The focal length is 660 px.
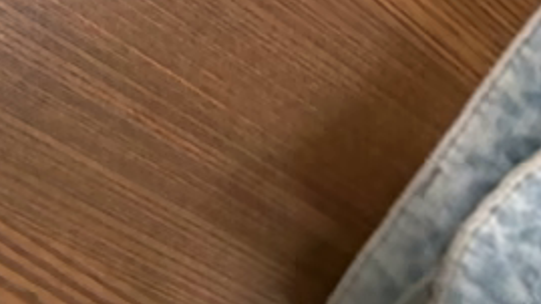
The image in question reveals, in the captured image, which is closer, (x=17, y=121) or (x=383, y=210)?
(x=17, y=121)

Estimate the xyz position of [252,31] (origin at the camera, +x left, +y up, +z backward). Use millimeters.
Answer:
(5, 38, -204)

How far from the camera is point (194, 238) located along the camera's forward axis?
21.4 centimetres

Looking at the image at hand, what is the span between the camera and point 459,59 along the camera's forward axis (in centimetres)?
21.8

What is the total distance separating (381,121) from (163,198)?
0.247ft

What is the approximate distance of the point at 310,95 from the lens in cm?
21.1

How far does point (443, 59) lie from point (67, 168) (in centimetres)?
12.6

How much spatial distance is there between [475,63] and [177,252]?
0.118 meters

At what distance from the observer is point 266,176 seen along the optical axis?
0.214 meters

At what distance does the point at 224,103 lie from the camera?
0.206m

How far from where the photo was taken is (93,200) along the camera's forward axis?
0.673 ft

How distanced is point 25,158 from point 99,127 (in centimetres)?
2.4

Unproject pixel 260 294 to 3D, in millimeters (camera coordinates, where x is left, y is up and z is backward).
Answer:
(3, -48, -222)

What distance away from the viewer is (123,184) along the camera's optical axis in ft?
0.675

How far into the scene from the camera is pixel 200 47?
20.2cm

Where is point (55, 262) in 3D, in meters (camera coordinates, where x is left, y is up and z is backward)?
(0.067, -0.034, -0.207)

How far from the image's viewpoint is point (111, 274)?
21.1 centimetres

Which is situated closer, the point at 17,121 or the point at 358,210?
the point at 17,121

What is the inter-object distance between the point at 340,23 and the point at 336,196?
5.7 centimetres
